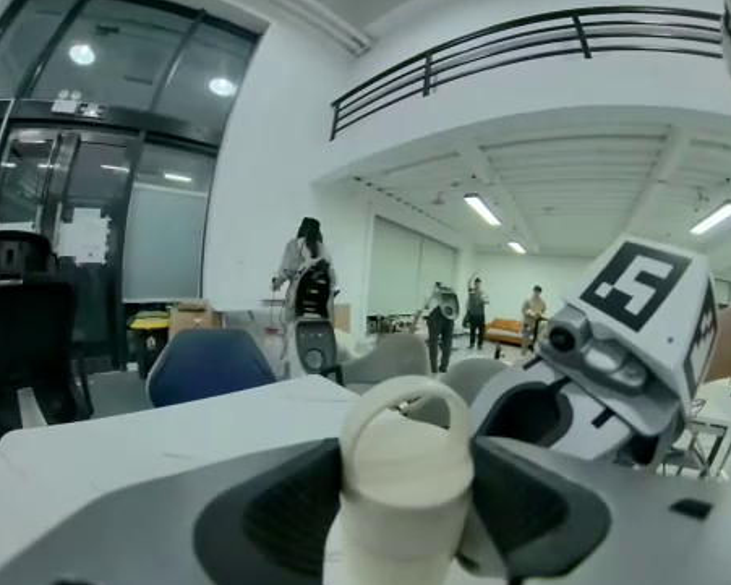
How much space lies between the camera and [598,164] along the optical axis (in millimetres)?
1746

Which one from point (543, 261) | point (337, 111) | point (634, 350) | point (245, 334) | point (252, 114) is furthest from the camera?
point (543, 261)

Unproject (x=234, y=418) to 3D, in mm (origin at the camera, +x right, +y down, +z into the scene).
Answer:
(-241, 217, 385)

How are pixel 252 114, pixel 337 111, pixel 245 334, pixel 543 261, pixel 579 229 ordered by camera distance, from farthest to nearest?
pixel 543 261 > pixel 579 229 > pixel 337 111 > pixel 252 114 > pixel 245 334

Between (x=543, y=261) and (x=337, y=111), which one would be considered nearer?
(x=337, y=111)

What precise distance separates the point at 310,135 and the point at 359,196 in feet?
3.654

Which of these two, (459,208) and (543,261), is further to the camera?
(543,261)

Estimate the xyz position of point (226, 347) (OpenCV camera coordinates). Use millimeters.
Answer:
(-513, 189, 840)

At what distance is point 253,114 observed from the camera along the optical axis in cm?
254.8

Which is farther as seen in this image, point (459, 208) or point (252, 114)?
point (459, 208)

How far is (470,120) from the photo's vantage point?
1.611 meters

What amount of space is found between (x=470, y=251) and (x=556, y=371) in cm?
599.5

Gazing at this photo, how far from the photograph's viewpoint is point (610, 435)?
2.69 inches

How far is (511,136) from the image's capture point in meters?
1.915

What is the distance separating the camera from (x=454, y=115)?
1.712 meters

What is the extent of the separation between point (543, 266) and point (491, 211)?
274.6 cm

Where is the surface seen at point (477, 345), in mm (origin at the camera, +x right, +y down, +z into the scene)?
(2424, 1152, 4855)

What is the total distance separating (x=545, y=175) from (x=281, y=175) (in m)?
3.190

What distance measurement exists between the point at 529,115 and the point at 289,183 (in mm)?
2637

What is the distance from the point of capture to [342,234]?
3559 millimetres

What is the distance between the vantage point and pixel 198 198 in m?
2.549

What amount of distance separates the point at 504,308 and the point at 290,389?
573.0 centimetres

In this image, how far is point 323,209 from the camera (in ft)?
10.862
